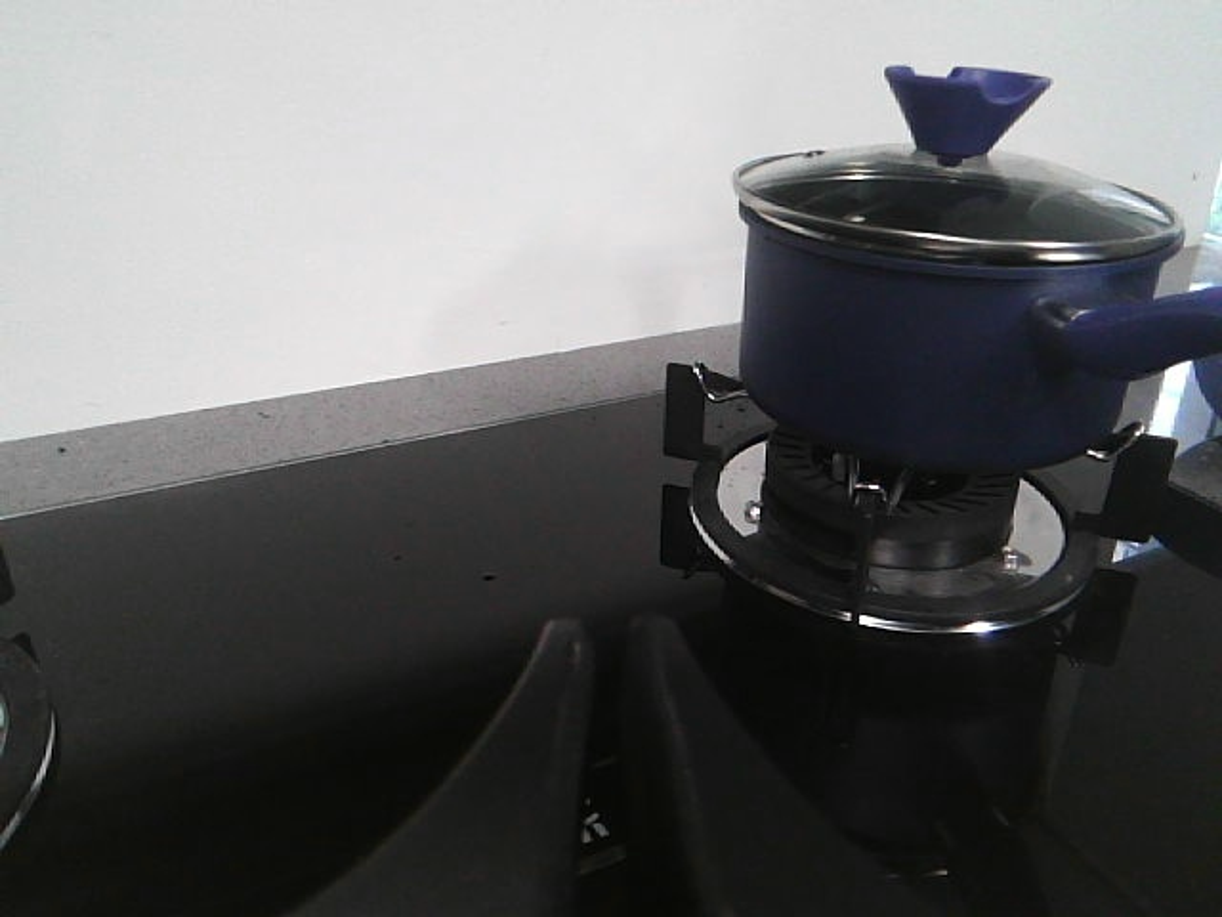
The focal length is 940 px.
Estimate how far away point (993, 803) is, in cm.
29.5
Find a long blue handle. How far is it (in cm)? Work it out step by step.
Location: (1131, 339)
Edge pixels: (1132, 304), (1143, 375)
Size in the image = √((1143 - 1132)² + (375 - 304)²) = 72 px
Actual size ≈ 2.3 cm
Depth = focal length · actual size / size in the image = 940 · 2.3 / 72 = 30.0 cm
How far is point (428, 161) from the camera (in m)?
0.550
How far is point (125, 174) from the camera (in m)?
0.492
